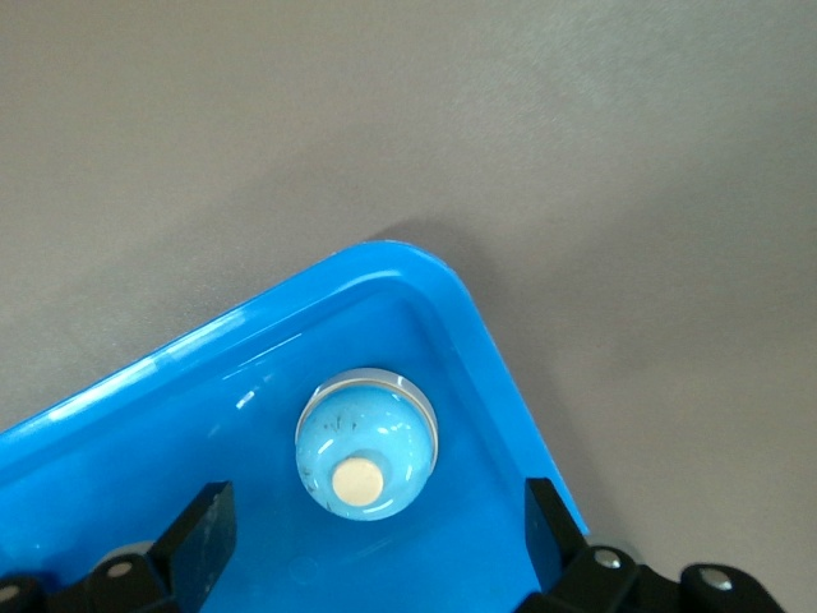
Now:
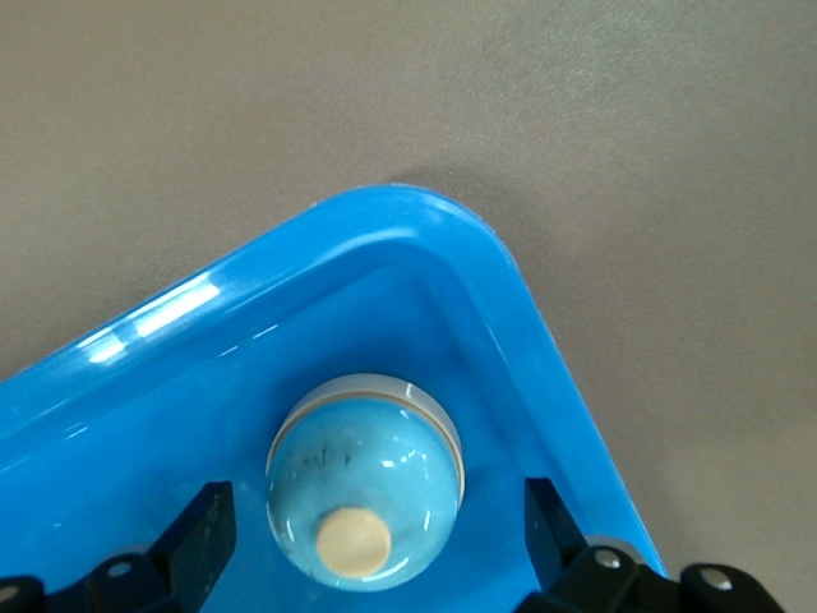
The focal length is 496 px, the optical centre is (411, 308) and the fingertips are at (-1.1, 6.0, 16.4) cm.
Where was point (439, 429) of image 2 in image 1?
[420, 408]
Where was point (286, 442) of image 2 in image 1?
[311, 414]
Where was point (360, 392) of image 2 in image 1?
[363, 381]
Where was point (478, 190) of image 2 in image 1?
[450, 238]
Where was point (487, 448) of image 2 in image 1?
[453, 421]
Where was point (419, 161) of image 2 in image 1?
[407, 217]
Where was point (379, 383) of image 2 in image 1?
[377, 375]
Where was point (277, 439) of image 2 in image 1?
[304, 414]
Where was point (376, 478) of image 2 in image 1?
[374, 440]
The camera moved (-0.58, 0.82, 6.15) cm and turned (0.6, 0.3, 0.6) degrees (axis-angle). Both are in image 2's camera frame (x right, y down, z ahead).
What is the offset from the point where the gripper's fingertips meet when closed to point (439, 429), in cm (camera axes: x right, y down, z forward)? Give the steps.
In image 1: (420, 408)
Lens distortion: small
With the camera's turn undone = (420, 408) rotated by (-0.6, -0.3, -0.6) degrees = (418, 413)
Disparity in x = 418 - 439 = -21 px
Pixels from centre = 418 - 411 = 7 px
Depth = (focal length × move right - pixels from centre × move ahead) / disparity = (496 × (-0.58) - 7 × 6.15) / (-21) = (-287.68 - 43.05) / (-21) = -330.73 / (-21) = 15.7 cm
Right of the camera = (x - centre x) × depth / focal length = (439 - 411) × 15.7 / 496 = 0.9 cm
Down from the camera = (y - centre y) × depth / focal length = (429 - 308) × 15.7 / 496 = 3.8 cm
Offset = (right, down, depth) - fingertips = (0.9, 3.8, 15.7) - (-1.1, 6.0, 16.4) = (2.0, -2.2, -0.7) cm
Between the fingers? no
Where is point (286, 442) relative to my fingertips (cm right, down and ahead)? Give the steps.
In image 1: (311, 414)
Lens distortion: small
With the camera's turn undone = (311, 414) rotated by (-0.6, -0.3, -0.6) degrees = (309, 421)
Disparity in x = 309 - 286 = 23 px
Pixels from centre = 309 - 411 = -102 px
Depth = (focal length × move right - pixels from centre × move ahead) / disparity = (496 × (-0.58) - (-102) × 6.15) / 23 = (-287.68 - (-627.3)) / 23 = 339.62 / 23 = 14.8 cm
Right of the camera = (x - centre x) × depth / focal length = (286 - 411) × 14.8 / 496 = -3.7 cm
Down from the camera = (y - centre y) × depth / focal length = (442 - 308) × 14.8 / 496 = 4.0 cm
Offset = (right, down, depth) - fingertips = (-3.7, 4.0, 14.8) - (-1.1, 6.0, 16.4) = (-2.6, -2.0, -1.6) cm
Between the fingers? no
